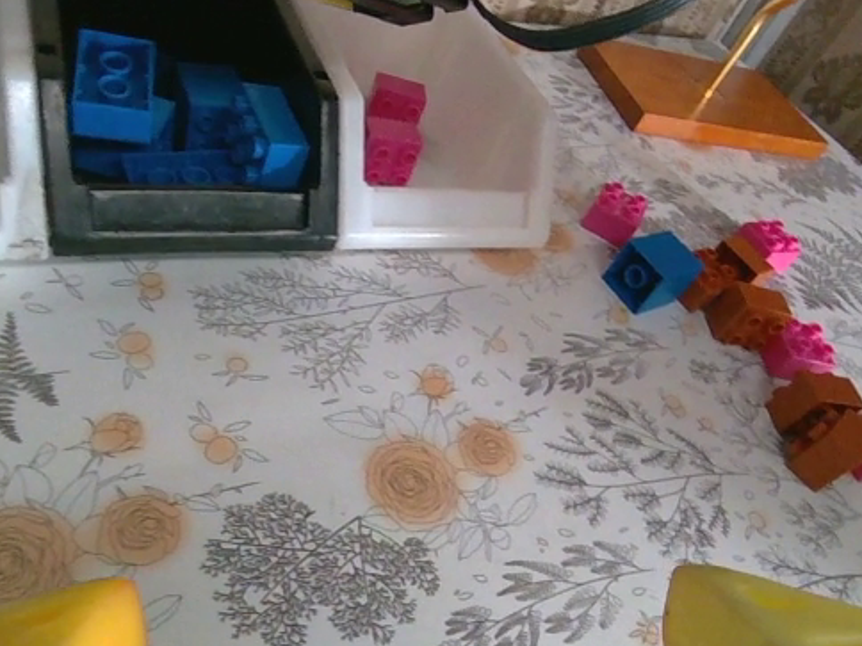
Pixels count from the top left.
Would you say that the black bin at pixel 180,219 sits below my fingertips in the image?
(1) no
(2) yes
1
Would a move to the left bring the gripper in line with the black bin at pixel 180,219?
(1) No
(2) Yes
2
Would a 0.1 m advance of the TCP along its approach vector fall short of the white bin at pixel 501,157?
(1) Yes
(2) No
1
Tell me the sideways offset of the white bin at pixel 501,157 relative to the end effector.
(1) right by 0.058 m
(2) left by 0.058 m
1
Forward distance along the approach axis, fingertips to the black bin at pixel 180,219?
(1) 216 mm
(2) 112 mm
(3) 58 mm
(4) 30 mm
1
